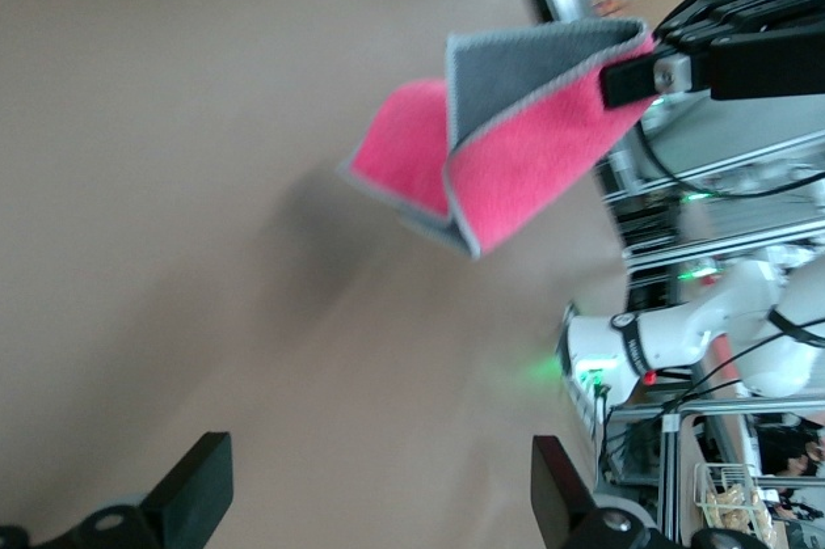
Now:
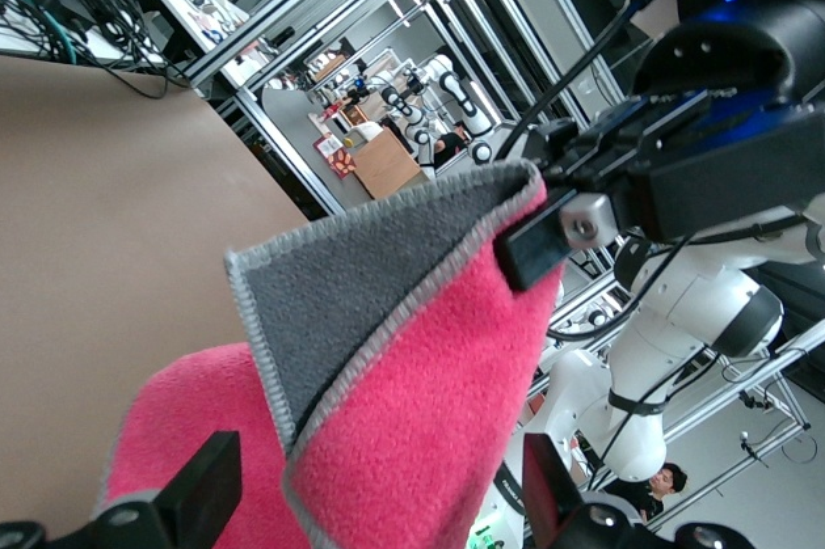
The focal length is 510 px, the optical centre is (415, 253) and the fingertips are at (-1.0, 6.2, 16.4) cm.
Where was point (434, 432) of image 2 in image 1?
[521, 167]
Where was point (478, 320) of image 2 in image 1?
[574, 117]
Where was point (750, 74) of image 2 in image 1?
out of view
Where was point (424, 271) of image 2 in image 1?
[551, 77]
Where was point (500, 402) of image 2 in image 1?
[565, 167]
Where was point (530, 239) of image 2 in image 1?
[626, 75]
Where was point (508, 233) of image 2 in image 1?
[611, 68]
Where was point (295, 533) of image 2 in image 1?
[441, 192]
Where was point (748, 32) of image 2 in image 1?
out of view
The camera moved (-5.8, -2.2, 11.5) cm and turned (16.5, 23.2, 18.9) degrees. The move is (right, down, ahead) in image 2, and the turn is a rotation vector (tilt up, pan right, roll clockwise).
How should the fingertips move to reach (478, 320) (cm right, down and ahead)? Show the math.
Same point in image 1: (574, 117)
Lens distortion: small
Corrected for the turn = (574, 117) rotated by (-16.5, -23.2, -18.9) degrees = (337, 260)
Parallax in x = 337 - 478 = -141 px
Pixels from centre = 337 - 415 = -78 px
Depth = (focal length * move right - pixels from centre * move ahead) / parallax = (510 * (-5.8) - (-78) * 11.5) / (-141) = (-2958 - (-897)) / (-141) = -2061 / (-141) = 14.6 cm
Right of the camera = (x - centre x) * depth / focal length = (478 - 415) * 14.6 / 510 = 1.8 cm
Down from the camera = (y - centre y) * depth / focal length = (320 - 253) * 14.6 / 510 = 1.9 cm
From the fingertips = (right, down, depth) - fingertips = (1.8, 1.9, 14.6) - (-1.0, 6.2, 16.4) = (2.8, -4.3, -1.8) cm
Between the fingers? no
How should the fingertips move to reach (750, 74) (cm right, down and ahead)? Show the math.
Same point in image 1: out of view, so can't triangulate
Depth by eye: about 19.5 cm
Right of the camera: about 13.0 cm
Down from the camera: about -7.0 cm
From the fingertips = (right, down, depth) - fingertips = (13.0, -7.0, 19.5) - (-1.0, 6.2, 16.4) = (14.0, -13.2, 3.1) cm
Between the fingers? no
